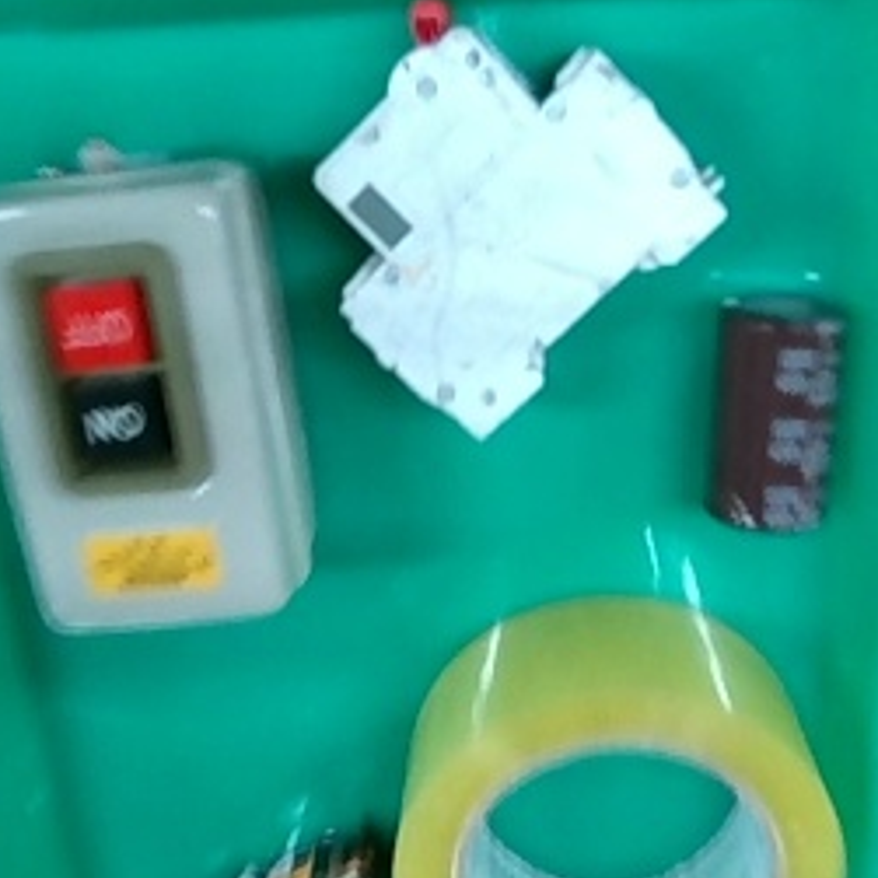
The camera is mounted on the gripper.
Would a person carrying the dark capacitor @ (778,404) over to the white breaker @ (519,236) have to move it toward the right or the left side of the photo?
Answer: left
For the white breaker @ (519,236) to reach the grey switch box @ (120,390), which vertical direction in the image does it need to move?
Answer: down
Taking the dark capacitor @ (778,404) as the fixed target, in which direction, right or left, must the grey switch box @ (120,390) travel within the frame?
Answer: right
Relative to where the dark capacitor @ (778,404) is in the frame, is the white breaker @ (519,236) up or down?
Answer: up
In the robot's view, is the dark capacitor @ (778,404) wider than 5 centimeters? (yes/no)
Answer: no
